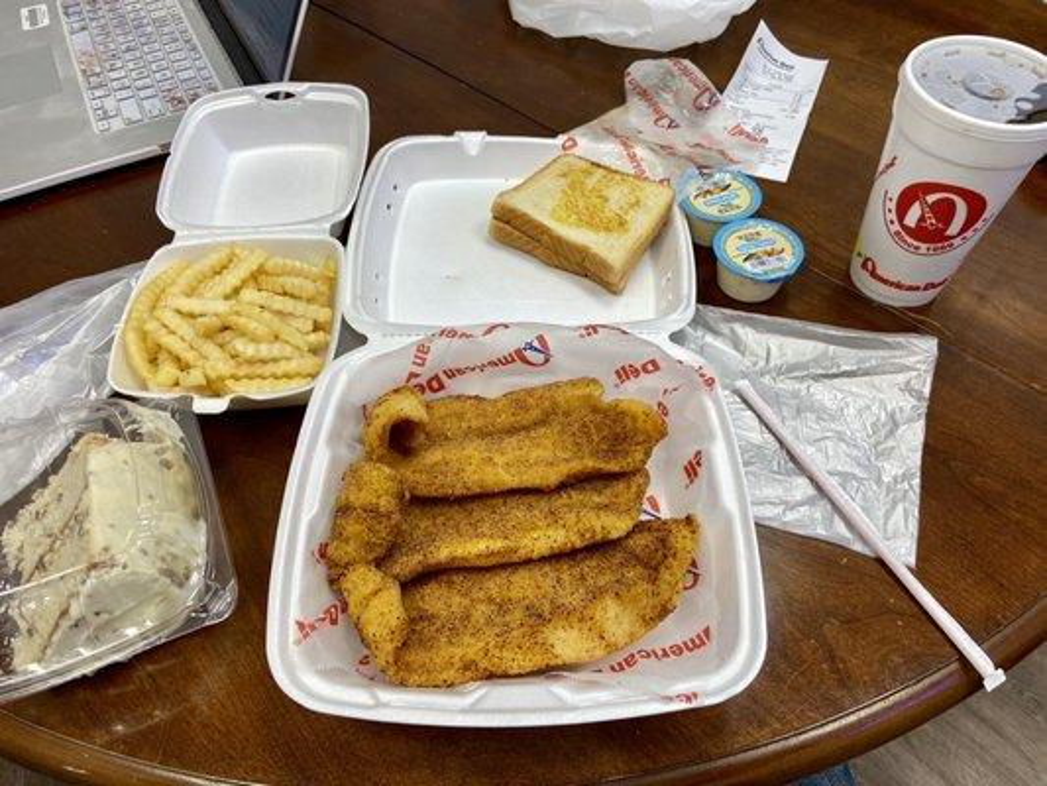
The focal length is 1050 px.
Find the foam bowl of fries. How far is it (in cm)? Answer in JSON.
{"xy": [230, 323], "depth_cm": 59.3}
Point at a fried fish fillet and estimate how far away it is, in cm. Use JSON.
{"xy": [521, 608], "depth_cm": 48.7}
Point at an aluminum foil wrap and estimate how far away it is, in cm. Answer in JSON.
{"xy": [826, 419], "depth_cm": 57.0}
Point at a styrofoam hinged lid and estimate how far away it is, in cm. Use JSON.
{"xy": [472, 270], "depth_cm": 67.9}
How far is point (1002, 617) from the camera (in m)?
0.494
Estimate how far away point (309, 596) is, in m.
0.487
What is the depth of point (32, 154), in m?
0.716
